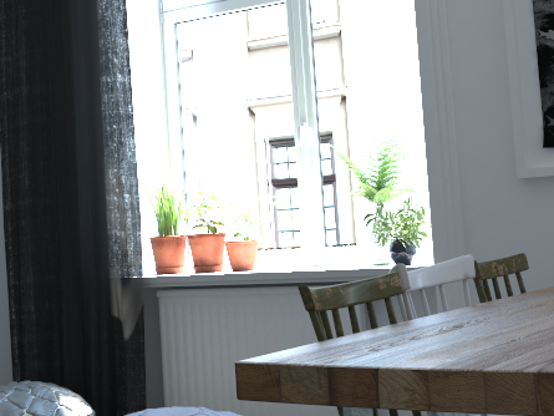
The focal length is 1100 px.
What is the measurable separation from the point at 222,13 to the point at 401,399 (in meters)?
3.83

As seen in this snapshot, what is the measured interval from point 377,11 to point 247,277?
1.32 metres

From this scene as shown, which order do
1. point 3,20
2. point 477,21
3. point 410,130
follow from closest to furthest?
point 477,21 < point 410,130 < point 3,20

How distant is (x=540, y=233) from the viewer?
4.05 m

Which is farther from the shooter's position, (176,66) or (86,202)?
(176,66)

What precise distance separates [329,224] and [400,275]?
248 centimetres

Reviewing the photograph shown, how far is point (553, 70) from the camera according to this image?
4.01 m

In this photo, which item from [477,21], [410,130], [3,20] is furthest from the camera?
[3,20]

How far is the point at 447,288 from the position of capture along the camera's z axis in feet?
13.8

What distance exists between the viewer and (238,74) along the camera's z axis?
5.26 metres

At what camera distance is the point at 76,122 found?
16.2 ft

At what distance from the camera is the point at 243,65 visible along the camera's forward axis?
5242 millimetres

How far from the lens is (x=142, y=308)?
483 cm

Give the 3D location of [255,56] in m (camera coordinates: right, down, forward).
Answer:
(-0.10, -0.72, 5.21)

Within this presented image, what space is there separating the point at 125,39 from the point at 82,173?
2.09ft

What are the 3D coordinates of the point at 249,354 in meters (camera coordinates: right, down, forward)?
(-0.12, 0.62, 4.70)

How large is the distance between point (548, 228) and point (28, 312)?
240 centimetres

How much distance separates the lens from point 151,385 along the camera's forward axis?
16.6 ft

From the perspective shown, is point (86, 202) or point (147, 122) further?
point (147, 122)

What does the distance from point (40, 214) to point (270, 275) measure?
1.21 m

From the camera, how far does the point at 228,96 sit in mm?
5287

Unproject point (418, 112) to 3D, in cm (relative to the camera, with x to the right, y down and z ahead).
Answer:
(61, -42, 480)

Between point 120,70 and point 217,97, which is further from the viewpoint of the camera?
point 217,97
